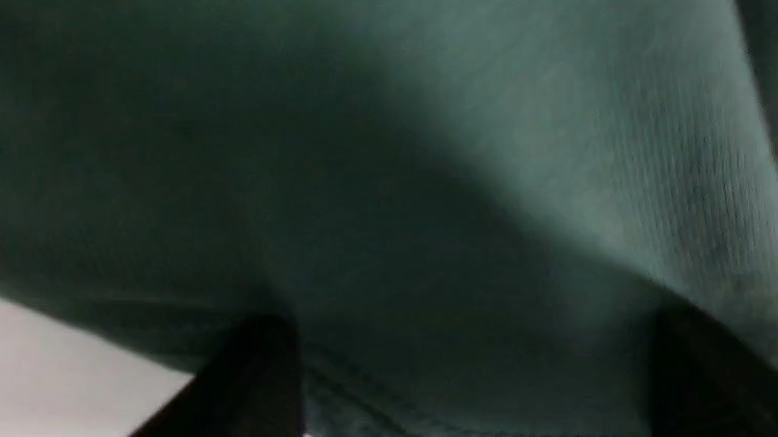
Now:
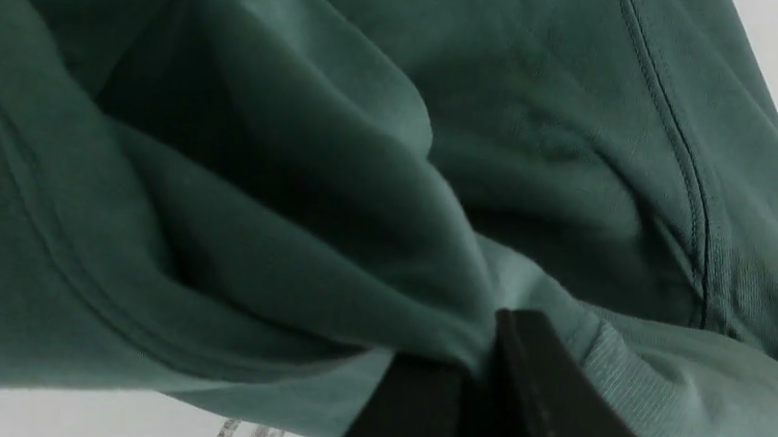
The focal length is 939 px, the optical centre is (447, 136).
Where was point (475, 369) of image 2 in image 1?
on the gripper
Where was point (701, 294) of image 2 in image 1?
out of view
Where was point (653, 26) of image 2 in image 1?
out of view
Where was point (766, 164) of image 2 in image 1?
out of view
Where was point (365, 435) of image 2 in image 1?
on the gripper
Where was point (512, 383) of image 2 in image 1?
on the gripper
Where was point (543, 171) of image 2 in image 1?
out of view
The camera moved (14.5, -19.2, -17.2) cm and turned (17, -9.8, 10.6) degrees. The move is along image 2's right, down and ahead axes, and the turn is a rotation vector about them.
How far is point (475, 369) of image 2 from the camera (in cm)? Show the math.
Match in image 1: it moves with the camera, so can't triangulate
Depth by eye ≈ 10.1 cm
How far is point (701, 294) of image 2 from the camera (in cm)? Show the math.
Match in image 1: out of view, so can't triangulate
Depth by eye ≈ 29.3 cm
